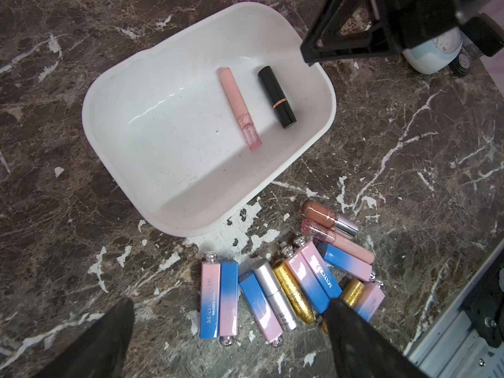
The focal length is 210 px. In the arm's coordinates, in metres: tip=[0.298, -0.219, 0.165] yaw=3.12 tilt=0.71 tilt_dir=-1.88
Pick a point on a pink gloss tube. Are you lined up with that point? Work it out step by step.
Pink gloss tube: pixel (230, 85)
Going straight down, the gripper lands at: (199, 265)
Offset right in the image ≈ 0.032 m
Offset up in the image ≈ 0.204 m
Image right, in the arm's axes = (cos(yaw), sin(yaw)) = (cos(3.12), sin(3.12)) = (-1.000, 0.022)
Image up, in the arm's axes = (-sin(yaw), cos(yaw)) = (-0.022, -1.000)
Move = offset right × image right + offset up × image up = 0.032 × (-1.000, 0.022) + 0.204 × (-0.022, -1.000) = (-0.036, -0.203) m
Goal = tip + move = (0.298, -0.219) + (-0.036, -0.203) = (0.262, -0.422) m
Distance to move = √((-0.036)² + (-0.203)²) = 0.206 m
Lined up (within 0.02 m)? 0.206 ≥ 0.02, so no
